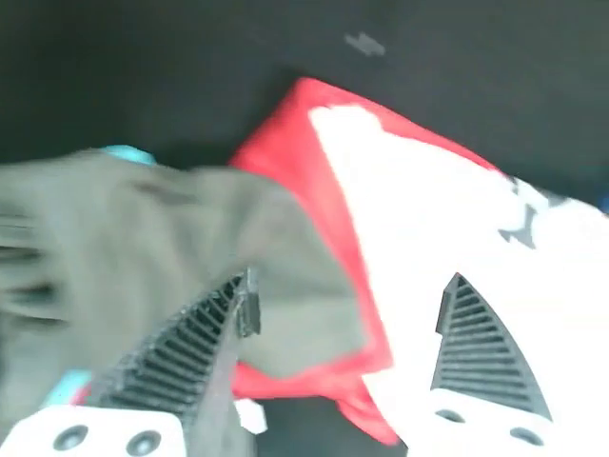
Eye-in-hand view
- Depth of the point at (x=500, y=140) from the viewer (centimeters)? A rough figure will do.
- Roughly 27 cm.
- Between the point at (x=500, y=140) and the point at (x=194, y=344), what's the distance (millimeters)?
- Roughly 243 mm.
